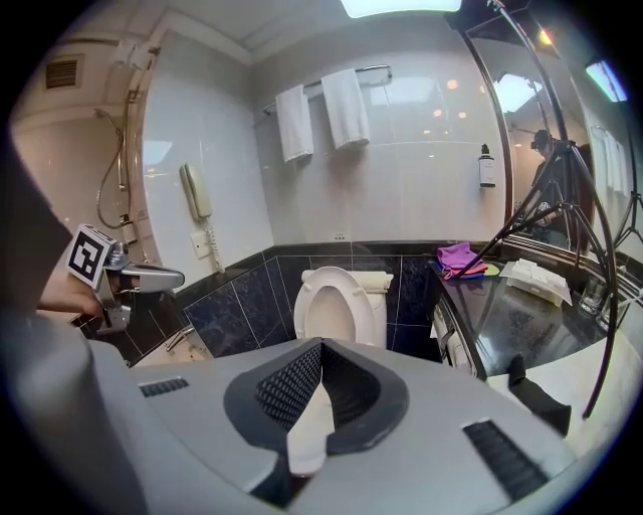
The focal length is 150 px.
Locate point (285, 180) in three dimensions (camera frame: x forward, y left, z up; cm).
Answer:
(70.9, 18.6, 41.7)

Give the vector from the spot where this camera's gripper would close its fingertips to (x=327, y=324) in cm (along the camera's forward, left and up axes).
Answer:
(53.2, -2.8, -21.9)

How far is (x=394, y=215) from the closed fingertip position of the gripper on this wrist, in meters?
0.625

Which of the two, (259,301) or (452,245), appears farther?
(259,301)

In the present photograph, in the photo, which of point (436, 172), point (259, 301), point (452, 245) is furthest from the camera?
point (259, 301)

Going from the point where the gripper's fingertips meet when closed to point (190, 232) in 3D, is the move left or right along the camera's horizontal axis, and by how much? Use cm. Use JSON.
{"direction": "left", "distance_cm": 47.5}

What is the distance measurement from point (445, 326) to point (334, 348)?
0.489m

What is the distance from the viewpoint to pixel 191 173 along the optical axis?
37.7 centimetres

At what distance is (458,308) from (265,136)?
109.3 centimetres

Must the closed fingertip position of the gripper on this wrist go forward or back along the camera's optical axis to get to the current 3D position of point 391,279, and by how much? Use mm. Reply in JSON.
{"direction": "forward", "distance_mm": 530}

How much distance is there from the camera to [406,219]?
57.5 cm

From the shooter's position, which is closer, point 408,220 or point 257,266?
point 408,220

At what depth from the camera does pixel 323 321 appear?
642mm

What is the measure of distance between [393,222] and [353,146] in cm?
34.6

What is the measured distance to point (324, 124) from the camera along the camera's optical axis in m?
0.538

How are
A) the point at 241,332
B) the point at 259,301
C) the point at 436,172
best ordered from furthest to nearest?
the point at 259,301 → the point at 241,332 → the point at 436,172

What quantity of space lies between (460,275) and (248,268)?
89.6cm

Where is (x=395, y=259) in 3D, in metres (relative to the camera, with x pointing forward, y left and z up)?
(0.652, -0.333, 0.015)

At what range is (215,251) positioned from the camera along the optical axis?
1.643ft

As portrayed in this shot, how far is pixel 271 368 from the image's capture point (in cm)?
6.2

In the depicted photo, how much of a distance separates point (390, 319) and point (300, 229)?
0.691 meters

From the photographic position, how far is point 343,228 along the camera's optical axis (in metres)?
0.696

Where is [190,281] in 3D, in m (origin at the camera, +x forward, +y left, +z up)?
(0.453, 0.484, -0.069)

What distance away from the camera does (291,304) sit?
1023 millimetres

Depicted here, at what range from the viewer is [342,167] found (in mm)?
591

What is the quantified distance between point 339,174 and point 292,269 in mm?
574
